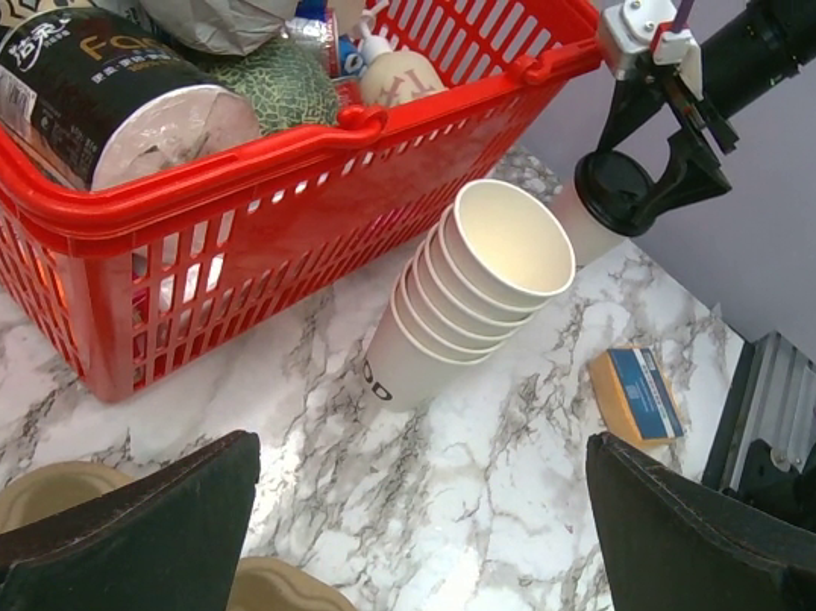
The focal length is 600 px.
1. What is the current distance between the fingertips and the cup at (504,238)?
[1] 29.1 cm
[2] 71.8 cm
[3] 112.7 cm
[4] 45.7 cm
1
